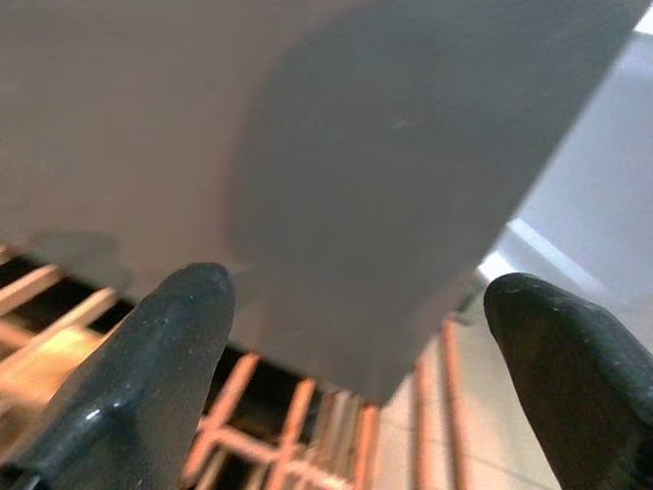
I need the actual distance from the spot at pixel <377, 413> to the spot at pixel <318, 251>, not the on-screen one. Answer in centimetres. 13.6
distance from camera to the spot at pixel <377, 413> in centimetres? 29.3
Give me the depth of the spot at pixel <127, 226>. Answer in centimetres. 25.3
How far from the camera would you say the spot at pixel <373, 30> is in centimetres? 17.4
